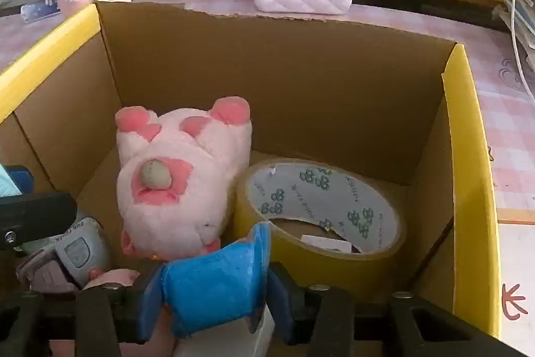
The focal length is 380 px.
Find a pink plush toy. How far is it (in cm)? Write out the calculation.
Position in the image: (181, 160)
Endpoints: (117, 180), (235, 178)
Apparent size = √((235 − 117)² + (180 − 178)²) = 118 px
Actual size ≈ 5.9 cm
Distance from the camera = focal length × actual size / apparent size = 380 × 5.9 / 118 = 19.0 cm
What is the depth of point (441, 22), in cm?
42.4
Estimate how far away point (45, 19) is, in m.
0.540
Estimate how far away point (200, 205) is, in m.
0.174
